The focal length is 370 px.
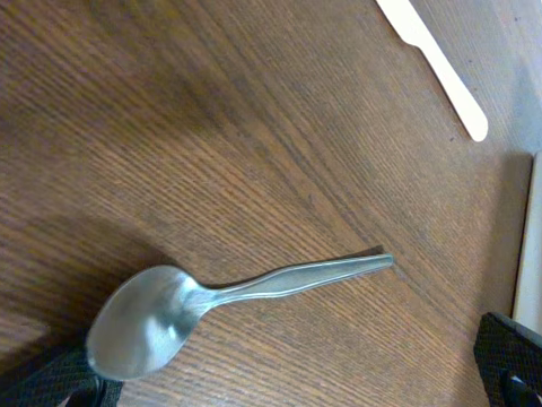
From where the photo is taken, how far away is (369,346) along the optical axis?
169 mm

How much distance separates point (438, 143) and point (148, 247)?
0.186 m

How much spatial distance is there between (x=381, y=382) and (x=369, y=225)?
0.251ft

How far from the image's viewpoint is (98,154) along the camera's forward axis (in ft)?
0.340

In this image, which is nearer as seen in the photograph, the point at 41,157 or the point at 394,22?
the point at 41,157

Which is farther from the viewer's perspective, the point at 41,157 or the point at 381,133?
the point at 381,133

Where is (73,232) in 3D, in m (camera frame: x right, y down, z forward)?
(-0.050, 0.007, 0.099)

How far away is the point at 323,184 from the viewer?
0.156 metres

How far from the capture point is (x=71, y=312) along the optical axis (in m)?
0.097

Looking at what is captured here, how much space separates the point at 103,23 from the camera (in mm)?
106

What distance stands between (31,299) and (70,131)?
0.042m

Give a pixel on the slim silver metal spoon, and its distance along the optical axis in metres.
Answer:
[235,295], 0.126 metres

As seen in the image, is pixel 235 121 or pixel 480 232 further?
pixel 480 232

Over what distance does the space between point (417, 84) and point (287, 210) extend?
12.8cm

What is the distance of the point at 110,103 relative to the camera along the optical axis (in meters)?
0.106

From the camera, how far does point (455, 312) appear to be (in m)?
0.223

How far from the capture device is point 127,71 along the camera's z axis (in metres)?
0.110

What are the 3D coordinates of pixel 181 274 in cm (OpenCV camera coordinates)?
(-2.6, 2.1, 11.2)
